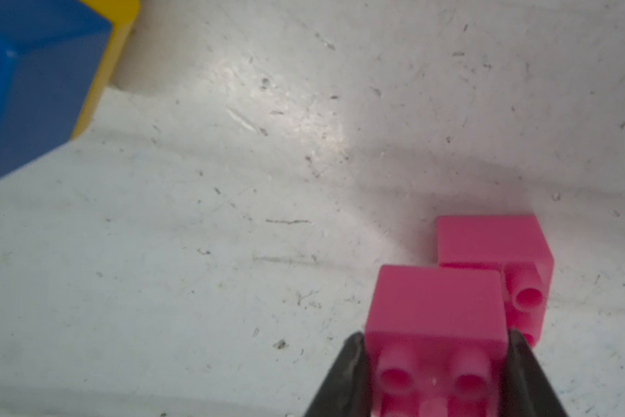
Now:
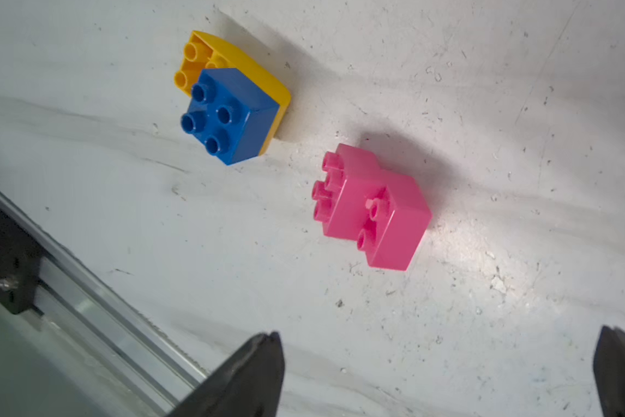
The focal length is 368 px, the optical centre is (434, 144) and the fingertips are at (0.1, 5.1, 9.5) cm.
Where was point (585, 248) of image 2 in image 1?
out of view
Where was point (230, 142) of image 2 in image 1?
out of view
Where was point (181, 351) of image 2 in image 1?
out of view
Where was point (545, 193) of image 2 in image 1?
out of view
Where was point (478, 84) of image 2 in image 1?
[571, 5]
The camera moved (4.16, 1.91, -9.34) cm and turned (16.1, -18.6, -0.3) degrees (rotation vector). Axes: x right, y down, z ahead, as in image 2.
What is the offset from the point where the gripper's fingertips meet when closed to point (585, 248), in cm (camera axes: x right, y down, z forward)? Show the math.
In image 1: out of view, so can't triangulate
Depth by eye ≈ 17.2 cm
Right of the camera ≈ 7.1 cm
Down from the camera ≈ 4.6 cm
Offset = (right, down, depth) − fingertips = (7.1, 4.6, 17.2) − (0.1, 5.1, 9.5) = (7.0, -0.5, 7.7) cm
Between the fingers? no
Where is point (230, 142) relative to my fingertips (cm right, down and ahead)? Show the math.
In image 1: out of view, so can't triangulate
Depth by eye ≈ 17.3 cm
Right of the camera = (x − centre x) × depth ÷ focal length = (230 − 434) × 17.3 ÷ 368 = -9.6 cm
Down from the camera = (y − centre y) × depth ÷ focal length = (142 − 144) × 17.3 ÷ 368 = -0.1 cm
Offset = (right, down, depth) − fingertips = (-9.6, -0.1, 17.3) − (0.1, 5.1, 9.5) = (-9.7, -5.2, 7.8) cm
Between the fingers? no
